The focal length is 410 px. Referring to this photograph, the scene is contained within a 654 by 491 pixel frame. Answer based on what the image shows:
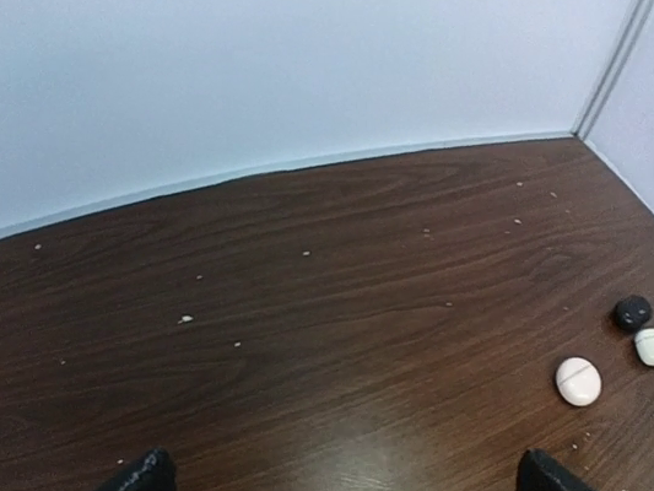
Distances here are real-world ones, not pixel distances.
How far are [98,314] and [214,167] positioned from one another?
8.97 inches

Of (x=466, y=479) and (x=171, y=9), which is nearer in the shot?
(x=466, y=479)

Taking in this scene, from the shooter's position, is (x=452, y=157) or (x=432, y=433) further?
(x=452, y=157)

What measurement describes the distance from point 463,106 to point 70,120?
520mm

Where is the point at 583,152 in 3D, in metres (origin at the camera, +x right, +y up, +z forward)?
(0.474, 0.178, 0.654)

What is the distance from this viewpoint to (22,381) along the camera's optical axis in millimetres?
294

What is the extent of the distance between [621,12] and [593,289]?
1.693ft

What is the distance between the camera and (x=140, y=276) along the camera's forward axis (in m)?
0.385

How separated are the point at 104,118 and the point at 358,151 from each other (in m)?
0.328

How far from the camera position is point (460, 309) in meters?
0.396

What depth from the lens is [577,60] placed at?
580mm

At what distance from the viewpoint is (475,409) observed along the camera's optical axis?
1.074 ft

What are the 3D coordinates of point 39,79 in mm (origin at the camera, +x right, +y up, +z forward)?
(-286, 168, 322)

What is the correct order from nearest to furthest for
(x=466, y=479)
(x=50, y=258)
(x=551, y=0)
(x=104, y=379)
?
(x=466, y=479)
(x=104, y=379)
(x=50, y=258)
(x=551, y=0)

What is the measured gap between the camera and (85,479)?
0.252 metres

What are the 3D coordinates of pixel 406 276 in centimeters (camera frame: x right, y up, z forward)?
(8.2, -3.2, 41.8)

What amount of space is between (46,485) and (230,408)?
17.5 cm

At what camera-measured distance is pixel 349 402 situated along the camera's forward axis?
32.5 centimetres

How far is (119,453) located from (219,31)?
39.6cm

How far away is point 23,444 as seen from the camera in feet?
0.845

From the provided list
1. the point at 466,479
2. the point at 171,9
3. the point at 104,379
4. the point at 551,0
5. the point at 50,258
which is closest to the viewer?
the point at 466,479

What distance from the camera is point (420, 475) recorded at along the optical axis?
11.29 inches

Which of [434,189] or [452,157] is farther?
[452,157]
